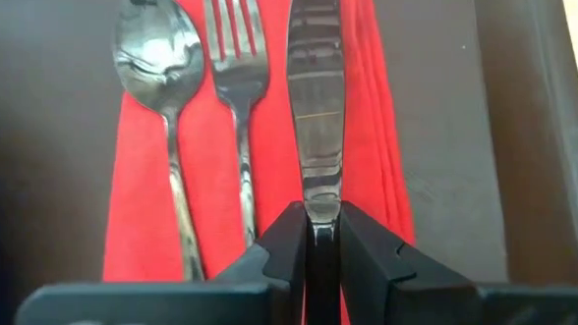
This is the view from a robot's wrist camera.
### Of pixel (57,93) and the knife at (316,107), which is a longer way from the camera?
pixel (57,93)

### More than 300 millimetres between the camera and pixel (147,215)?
no

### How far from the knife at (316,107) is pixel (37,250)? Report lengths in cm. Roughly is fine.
13 centimetres

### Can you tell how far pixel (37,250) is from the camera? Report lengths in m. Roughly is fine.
0.14 metres

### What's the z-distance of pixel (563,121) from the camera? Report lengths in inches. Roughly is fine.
4 inches

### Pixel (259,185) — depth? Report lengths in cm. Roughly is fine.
12 centimetres

